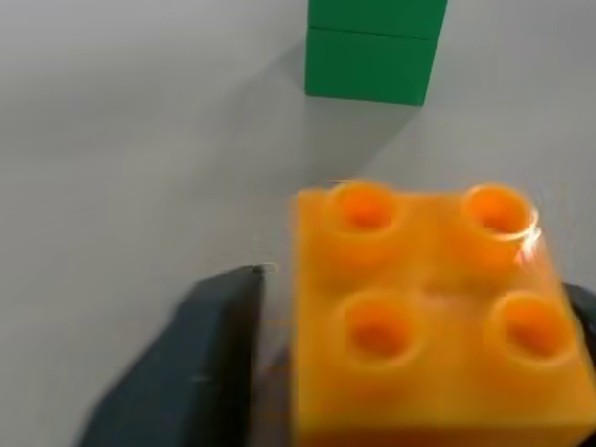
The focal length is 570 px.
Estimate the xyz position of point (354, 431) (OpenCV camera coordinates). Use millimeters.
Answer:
(6, 23, 61)

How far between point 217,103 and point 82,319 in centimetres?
7.0

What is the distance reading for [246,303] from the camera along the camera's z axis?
3.39 inches

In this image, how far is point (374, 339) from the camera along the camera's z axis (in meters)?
0.066

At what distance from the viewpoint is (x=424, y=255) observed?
0.243 feet

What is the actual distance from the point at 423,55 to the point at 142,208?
75 mm

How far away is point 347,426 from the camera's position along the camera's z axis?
0.061 metres

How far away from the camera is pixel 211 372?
69mm

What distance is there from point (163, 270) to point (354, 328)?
5.8 centimetres

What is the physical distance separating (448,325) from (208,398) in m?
0.030

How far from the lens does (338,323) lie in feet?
0.209

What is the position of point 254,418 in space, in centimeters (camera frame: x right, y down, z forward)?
(-0.7, 3.2, 9.2)

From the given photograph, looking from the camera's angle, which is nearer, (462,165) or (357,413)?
(357,413)

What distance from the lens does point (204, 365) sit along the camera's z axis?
69 mm

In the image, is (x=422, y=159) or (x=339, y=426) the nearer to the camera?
(x=339, y=426)

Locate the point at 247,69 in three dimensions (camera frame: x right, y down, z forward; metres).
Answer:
(-0.014, -0.043, 0.162)

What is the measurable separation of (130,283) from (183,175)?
32 mm

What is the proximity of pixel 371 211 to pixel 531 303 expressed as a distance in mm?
24

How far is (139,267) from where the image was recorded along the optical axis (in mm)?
113

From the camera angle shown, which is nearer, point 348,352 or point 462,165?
point 348,352

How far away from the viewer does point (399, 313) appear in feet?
0.210
